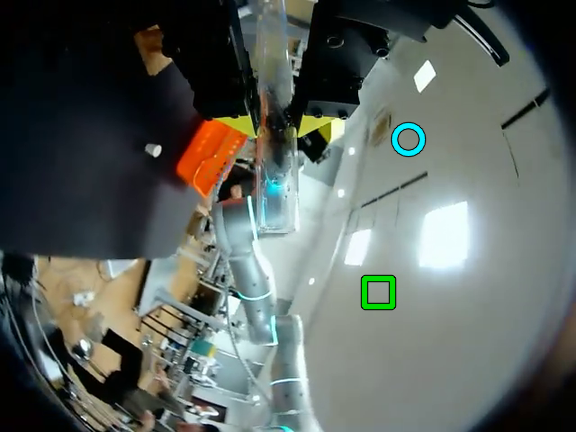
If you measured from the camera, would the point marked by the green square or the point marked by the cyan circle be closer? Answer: the point marked by the green square
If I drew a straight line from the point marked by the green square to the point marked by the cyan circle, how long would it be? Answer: approx. 243 centimetres
